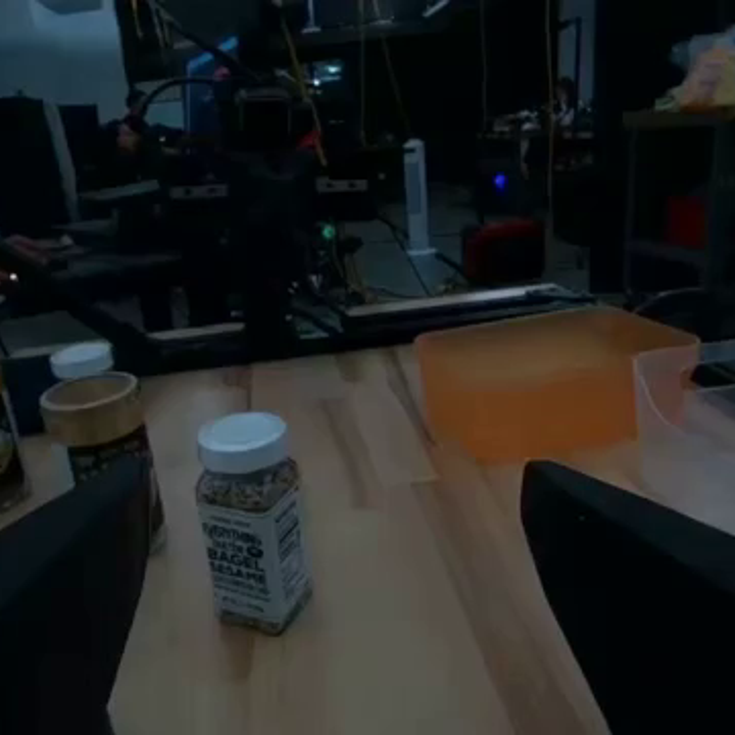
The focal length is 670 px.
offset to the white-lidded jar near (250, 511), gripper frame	29 mm left, 120 mm down, 182 mm forward
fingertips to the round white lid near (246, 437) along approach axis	198 mm
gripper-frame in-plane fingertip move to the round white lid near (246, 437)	31 mm left, 88 mm down
